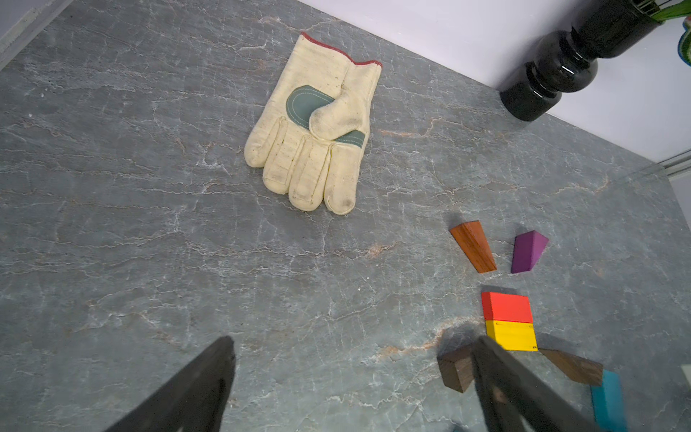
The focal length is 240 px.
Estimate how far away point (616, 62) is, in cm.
42.6
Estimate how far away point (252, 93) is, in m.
0.315
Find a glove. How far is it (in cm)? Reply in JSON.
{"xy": [310, 132], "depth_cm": 30.8}
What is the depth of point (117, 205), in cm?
23.1
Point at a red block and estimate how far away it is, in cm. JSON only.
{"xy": [502, 306], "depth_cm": 29.3}
